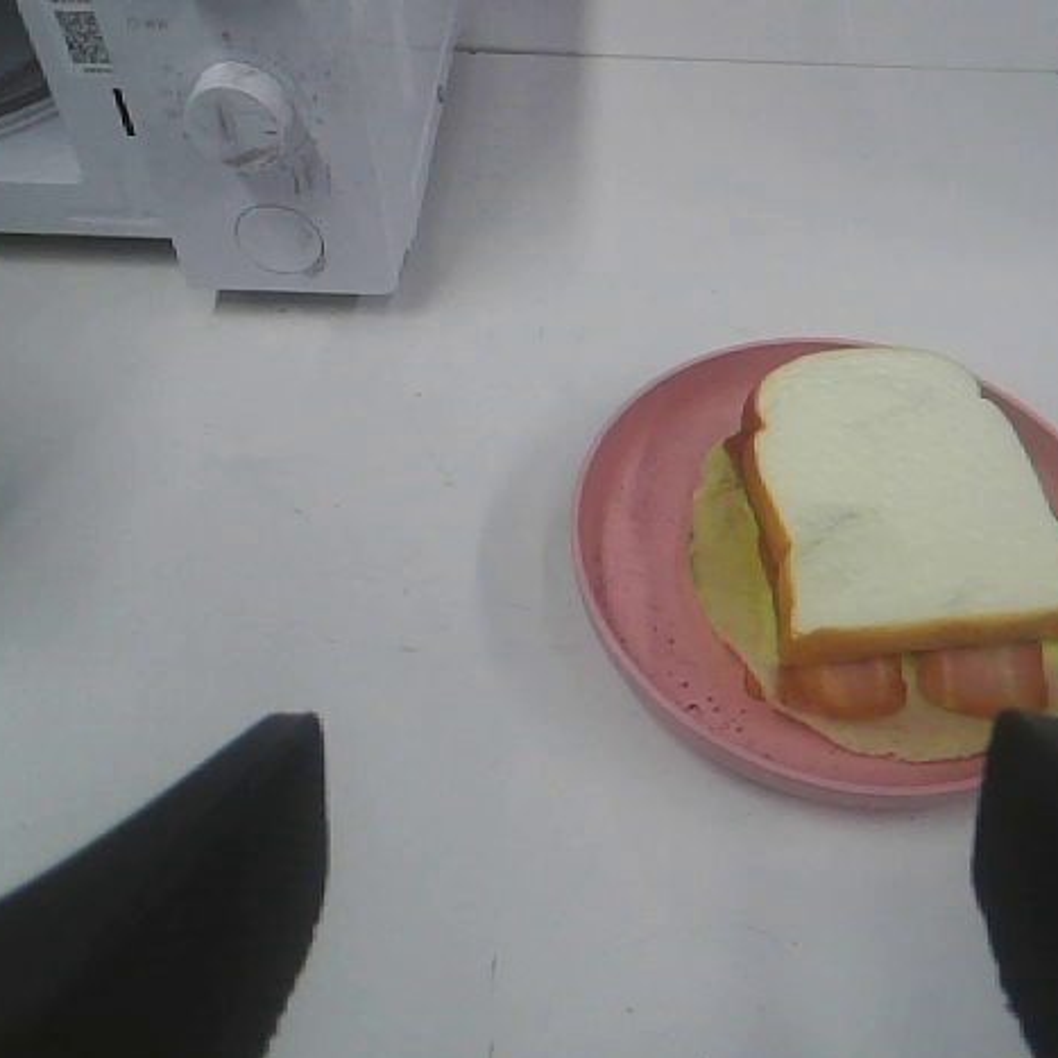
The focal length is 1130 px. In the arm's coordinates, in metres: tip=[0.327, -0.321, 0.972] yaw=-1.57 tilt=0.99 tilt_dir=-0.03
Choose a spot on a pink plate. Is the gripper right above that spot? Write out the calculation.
Pink plate: pixel (633, 587)
Where the gripper would land: below the image
Error right in the image ~ 0.008 m
Error up in the image ~ 0.177 m
Image right, in the arm's axes = (cos(yaw), sin(yaw)) = (cos(-1.57), sin(-1.57)) = (0.001, -1.000)
Image up, in the arm's axes = (-sin(yaw), cos(yaw)) = (1.000, 0.001)
Move = error right * image right + error up * image up = 0.008 * (0.001, -1.000) + 0.177 * (1.000, 0.001) = (0.177, -0.008) m
New position = tip + move = (0.327, -0.321) + (0.177, -0.008) = (0.504, -0.329) m
Distance to move = sqrt(0.177**2 + (-0.008)**2) = 0.177 m
Lined up (within 0.02 m)? 0.177 >= 0.02, so no
